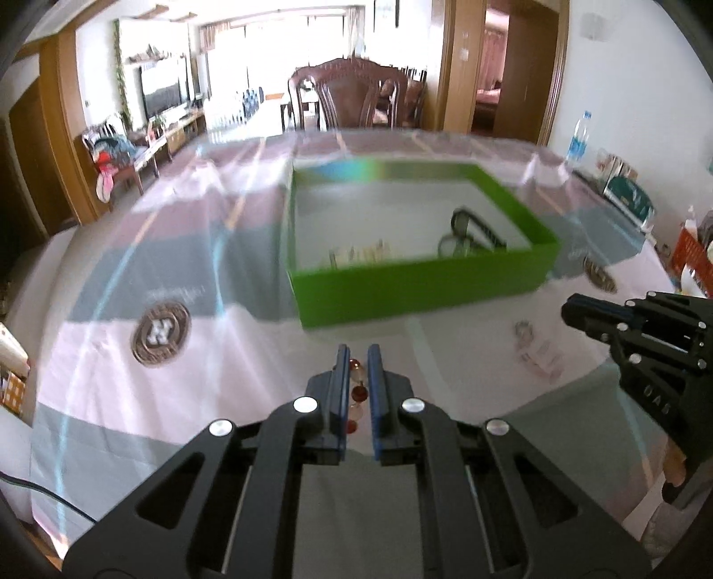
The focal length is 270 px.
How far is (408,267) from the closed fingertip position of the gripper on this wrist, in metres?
0.098

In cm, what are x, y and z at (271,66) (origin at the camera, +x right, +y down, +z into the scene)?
(-165.0, -417.2, 388.4)

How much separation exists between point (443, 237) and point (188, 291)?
321 millimetres

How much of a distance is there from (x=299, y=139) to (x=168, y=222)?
1.332 feet

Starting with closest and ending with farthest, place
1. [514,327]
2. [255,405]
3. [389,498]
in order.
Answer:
[389,498] < [255,405] < [514,327]

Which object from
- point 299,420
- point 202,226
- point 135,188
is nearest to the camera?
point 299,420

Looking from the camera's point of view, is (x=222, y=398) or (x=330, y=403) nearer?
(x=330, y=403)

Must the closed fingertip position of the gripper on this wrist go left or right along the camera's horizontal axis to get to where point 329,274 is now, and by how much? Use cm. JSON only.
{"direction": "left", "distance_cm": 2.0}

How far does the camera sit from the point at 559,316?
10.01 inches

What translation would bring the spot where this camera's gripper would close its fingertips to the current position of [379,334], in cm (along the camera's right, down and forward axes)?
(2.0, 1.2, 11.2)

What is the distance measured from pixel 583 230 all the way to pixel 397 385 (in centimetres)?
54.0

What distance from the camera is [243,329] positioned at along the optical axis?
0.728 feet

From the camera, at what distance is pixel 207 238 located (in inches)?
13.34

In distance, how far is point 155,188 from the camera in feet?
1.560

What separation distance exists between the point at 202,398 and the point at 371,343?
157 millimetres

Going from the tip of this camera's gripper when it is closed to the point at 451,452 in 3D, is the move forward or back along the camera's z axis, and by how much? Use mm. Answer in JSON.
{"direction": "back", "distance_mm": 77}

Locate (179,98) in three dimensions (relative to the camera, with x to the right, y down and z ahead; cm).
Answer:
(-304.5, -315.1, 314.9)

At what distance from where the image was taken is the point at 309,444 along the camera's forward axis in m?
0.062

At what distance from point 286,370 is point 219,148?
2.173 ft

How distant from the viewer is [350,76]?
0.803 metres

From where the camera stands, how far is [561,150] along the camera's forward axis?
0.860 m

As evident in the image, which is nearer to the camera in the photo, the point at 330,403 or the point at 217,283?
the point at 330,403

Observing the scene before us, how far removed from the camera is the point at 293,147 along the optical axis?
1.908 feet

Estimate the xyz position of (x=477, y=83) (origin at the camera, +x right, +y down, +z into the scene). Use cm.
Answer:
(99.6, -164.4, 165.9)

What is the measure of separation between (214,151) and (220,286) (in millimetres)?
545

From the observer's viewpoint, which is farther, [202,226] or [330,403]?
[202,226]

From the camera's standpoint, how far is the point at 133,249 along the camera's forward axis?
0.327 meters
